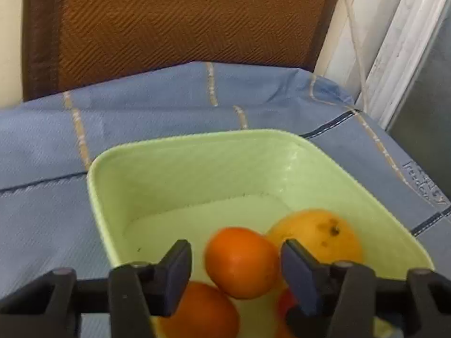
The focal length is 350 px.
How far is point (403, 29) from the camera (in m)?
0.42
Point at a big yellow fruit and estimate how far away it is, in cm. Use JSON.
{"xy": [331, 241], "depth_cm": 18.3}
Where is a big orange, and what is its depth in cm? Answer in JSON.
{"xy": [247, 270], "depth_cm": 15.4}
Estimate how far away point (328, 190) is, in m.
0.26
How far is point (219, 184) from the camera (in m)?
0.26
